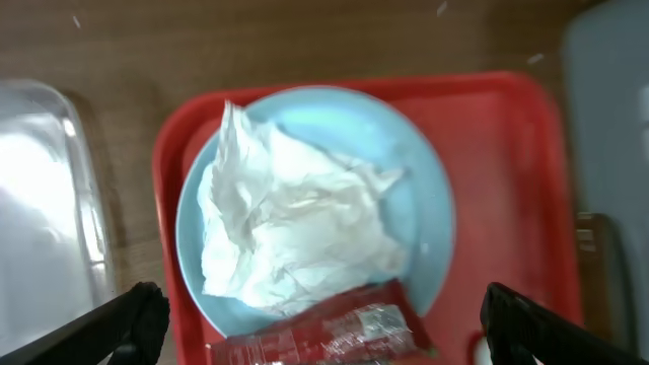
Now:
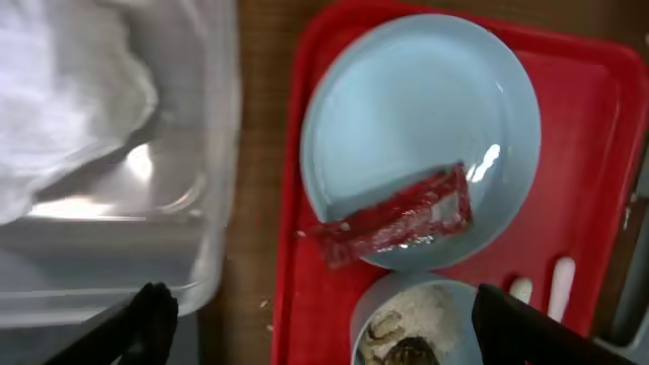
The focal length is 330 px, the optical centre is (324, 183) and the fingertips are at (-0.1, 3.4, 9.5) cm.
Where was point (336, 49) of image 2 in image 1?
[200, 141]
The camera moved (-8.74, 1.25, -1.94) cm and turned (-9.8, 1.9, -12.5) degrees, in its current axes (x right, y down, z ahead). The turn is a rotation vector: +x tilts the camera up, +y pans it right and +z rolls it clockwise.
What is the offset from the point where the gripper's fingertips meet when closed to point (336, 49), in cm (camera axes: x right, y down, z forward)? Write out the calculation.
In image 1: (200, 141)
Lens distortion: small
Without the rotation = (200, 141) rotated by (9.8, -1.9, 12.5) degrees = (201, 52)
Parallax in x = 201 - 336 = -135 px
Pixels from centre = 201 - 324 = -123 px
Depth = (focal length * move right - pixels from centre * move ahead) / parallax = (330 * (-8.74) - (-123) * (-1.94)) / (-135) = (-2884.2 - 238.62) / (-135) = -3122.82 / (-135) = 23.1 cm
Right of the camera = (x - centre x) * depth / focal length = (336 - 324) * 23.1 / 330 = 0.8 cm
Down from the camera = (y - centre y) * depth / focal length = (49 - 183) * 23.1 / 330 = -9.4 cm
Offset = (right, down, depth) - fingertips = (0.8, -9.4, 23.1) - (-0.1, 3.4, 9.5) = (0.9, -12.8, 13.6) cm
Is that point where the fingertips would close? no
